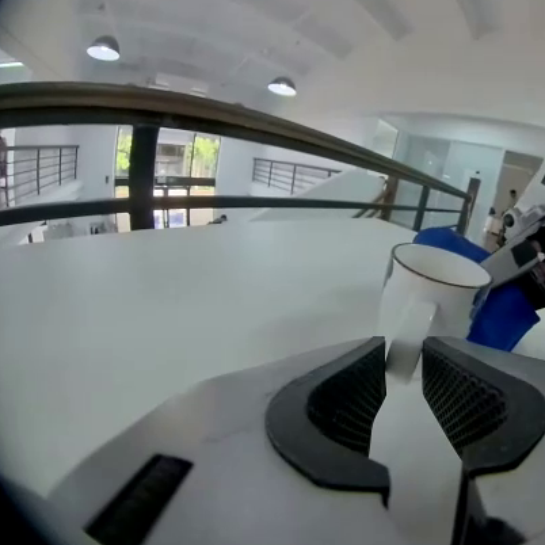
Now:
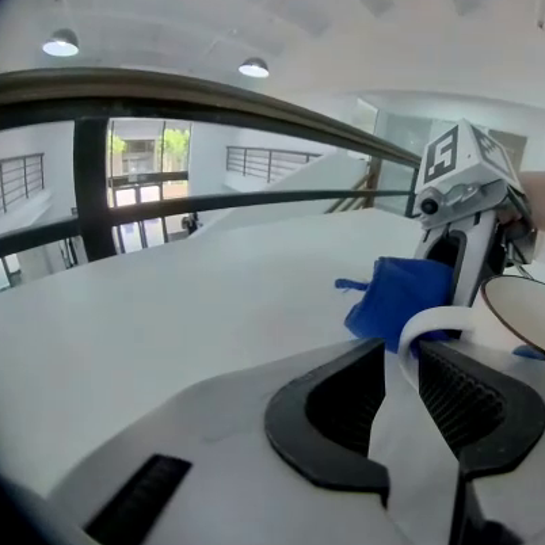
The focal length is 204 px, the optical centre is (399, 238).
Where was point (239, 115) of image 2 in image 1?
[265, 135]
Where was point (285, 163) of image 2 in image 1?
[308, 177]
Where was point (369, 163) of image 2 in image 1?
[386, 181]
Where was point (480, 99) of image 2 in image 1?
[495, 121]
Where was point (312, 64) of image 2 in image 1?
[337, 85]
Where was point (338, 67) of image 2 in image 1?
[361, 89]
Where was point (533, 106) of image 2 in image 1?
out of view
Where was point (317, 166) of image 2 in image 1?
[338, 180]
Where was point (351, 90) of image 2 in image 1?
[373, 111]
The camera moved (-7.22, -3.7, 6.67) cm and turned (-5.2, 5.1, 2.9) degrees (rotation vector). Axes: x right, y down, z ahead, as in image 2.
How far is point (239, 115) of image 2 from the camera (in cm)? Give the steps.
Same point in image 1: (265, 135)
Lens distortion: too large to triangulate
Depth by eye ≈ 30.2 cm
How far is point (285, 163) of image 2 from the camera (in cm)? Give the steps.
Same point in image 1: (308, 177)
Lens distortion: too large to triangulate
Depth by eye ≈ 421.5 cm
